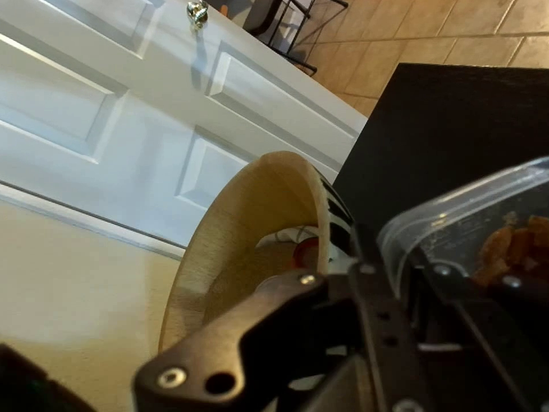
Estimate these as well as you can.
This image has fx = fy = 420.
Is distance camera to the surface at <303, 128> smaller than 80 cm? Reply YES or NO. -> NO.
Is distance camera to the surface at <282, 60> smaller than 80 cm? Reply YES or NO. -> NO.
Is distance camera to the surface at <339, 52> smaller than 99 cm? Reply YES or NO. -> NO.
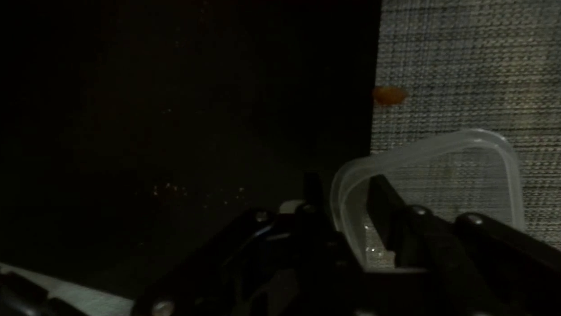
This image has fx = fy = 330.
Is distance camera to the surface at <471, 280> smaller than 5 cm? Reply YES or NO. -> NO.
Is distance camera to the surface at <175, 30> smaller than 23 cm? Reply YES or NO. -> YES.
Is distance camera to the surface at <238, 46> smaller than 30 cm? Reply YES or NO. -> YES.
